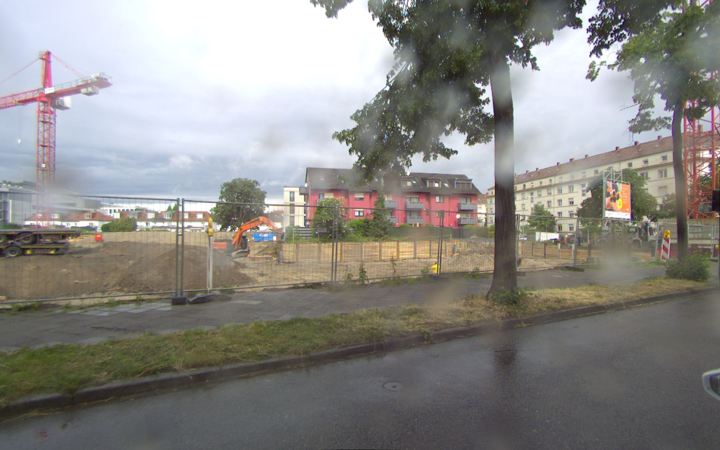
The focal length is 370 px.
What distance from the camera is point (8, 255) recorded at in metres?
23.9

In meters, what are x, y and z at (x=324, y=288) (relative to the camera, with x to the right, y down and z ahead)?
(-0.92, 1.41, 8.93)

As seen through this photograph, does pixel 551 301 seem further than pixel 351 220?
No

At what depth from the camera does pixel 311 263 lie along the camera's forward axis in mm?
40316

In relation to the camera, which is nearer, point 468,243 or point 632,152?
point 468,243

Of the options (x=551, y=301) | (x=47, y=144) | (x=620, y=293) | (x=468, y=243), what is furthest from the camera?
(x=47, y=144)

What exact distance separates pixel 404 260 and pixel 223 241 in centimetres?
2763

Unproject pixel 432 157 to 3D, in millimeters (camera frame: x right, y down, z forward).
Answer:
(1748, -1693, 9247)

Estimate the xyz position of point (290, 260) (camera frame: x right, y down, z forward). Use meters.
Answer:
(-8.52, 3.71, 43.36)

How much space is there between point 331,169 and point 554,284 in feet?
208

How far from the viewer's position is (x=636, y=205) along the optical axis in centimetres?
4736

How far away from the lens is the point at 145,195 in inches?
277

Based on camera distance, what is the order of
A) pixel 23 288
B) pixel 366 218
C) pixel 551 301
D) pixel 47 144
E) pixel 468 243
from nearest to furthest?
pixel 551 301 → pixel 23 288 → pixel 366 218 → pixel 468 243 → pixel 47 144

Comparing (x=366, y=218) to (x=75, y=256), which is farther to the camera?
(x=366, y=218)

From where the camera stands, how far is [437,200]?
71.6 metres

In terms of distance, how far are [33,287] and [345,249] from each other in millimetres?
31118

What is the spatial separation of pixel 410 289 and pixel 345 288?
61.1 inches

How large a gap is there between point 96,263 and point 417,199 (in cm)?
5329

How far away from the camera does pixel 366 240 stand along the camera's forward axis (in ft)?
164

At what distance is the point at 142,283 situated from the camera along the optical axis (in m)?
24.8

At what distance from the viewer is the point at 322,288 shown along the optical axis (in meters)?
8.97

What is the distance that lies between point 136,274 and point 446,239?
42.9 meters

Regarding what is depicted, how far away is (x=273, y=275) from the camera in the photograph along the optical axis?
31.5 meters
